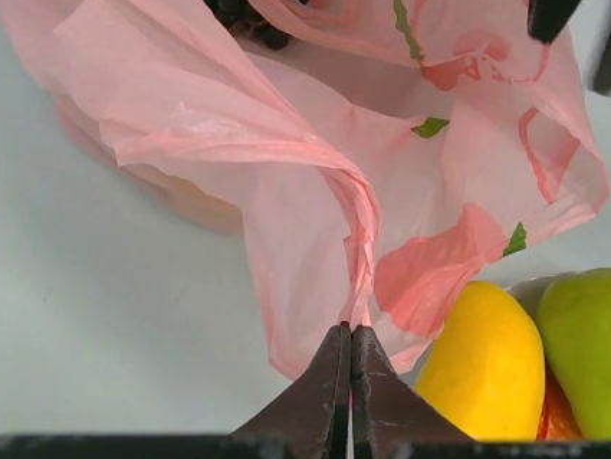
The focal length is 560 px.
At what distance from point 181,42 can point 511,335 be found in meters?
0.197

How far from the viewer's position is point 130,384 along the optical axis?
334 mm

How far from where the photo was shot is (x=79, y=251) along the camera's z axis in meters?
0.352

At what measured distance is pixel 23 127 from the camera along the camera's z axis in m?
0.370

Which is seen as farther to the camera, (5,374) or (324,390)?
(5,374)

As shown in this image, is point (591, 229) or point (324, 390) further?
point (591, 229)

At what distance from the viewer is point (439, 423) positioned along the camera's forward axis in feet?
0.270

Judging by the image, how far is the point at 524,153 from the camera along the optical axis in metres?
0.256

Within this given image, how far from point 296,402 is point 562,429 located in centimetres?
24.4

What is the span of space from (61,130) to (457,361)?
27.8cm

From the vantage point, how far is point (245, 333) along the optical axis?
1.126ft

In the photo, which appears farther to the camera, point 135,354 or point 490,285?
point 135,354

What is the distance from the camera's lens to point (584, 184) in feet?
0.820

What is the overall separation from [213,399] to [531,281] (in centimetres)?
20.1

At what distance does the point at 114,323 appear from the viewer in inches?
13.46

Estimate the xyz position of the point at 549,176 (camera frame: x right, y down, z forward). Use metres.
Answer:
(0.112, -0.025, 0.251)

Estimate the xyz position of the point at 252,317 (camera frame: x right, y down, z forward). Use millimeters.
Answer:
(-32, 53, 346)
